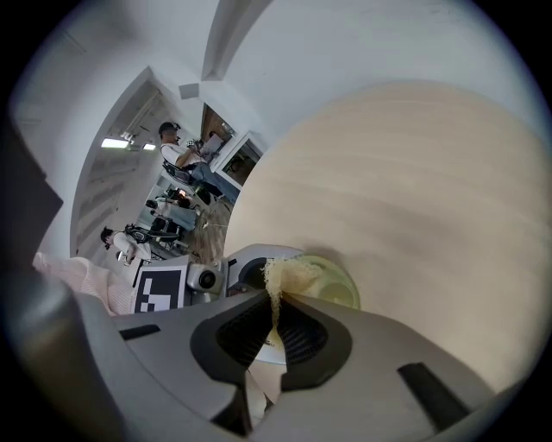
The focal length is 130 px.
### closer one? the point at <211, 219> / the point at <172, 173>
The point at <172, 173>.

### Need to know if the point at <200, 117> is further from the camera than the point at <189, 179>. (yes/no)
Yes.

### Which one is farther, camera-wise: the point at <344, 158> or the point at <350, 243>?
The point at <344, 158>.

